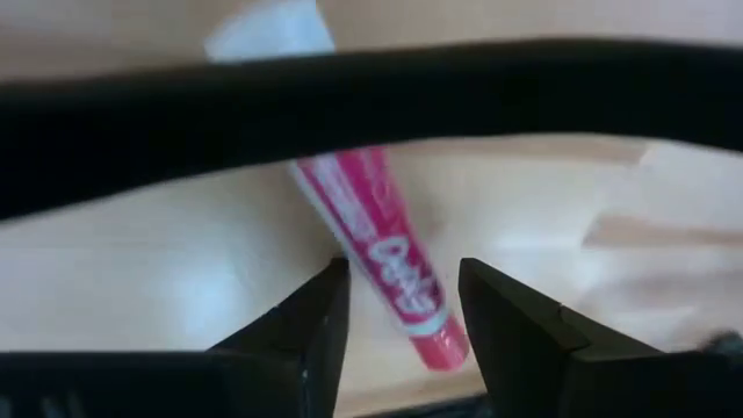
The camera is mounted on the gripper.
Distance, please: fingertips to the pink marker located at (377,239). Distance is 3.0 cm.
